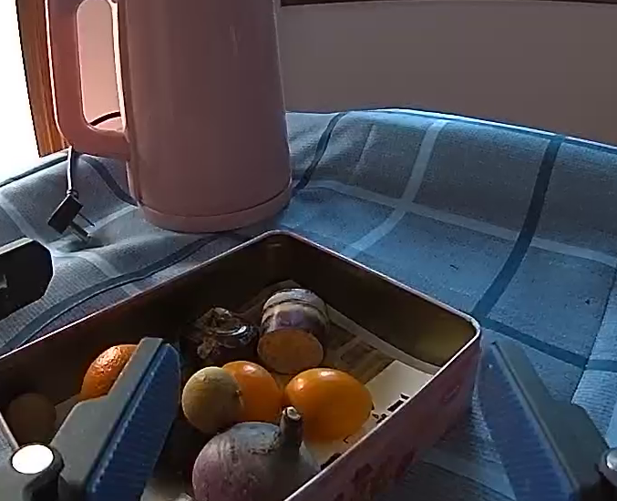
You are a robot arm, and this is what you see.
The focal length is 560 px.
Okay, the purple bulb-shaped fruit @ (253, 465) versus the pink kettle @ (210, 86): which one's closer to the camera? The purple bulb-shaped fruit.
What is the distance between the camera and the surface at (364, 78)? About 50 inches.
From this vantage point, how far off is the surface at (299, 319)? About 11 inches.
What distance is there between the pink kettle @ (210, 86) and the surface at (448, 226)? About 8 inches.
Looking at this photo, would you say the surface at (555, 97) is nearer to the camera than the surface at (448, 226)? True or false? False.
How far from the camera would you say the surface at (500, 2) is? About 51 inches.
From the camera's point of view, is the surface at (363, 61) more than 70 inches away? True or false? False.
At what distance from the camera does the surface at (284, 191) appear? About 19 inches.
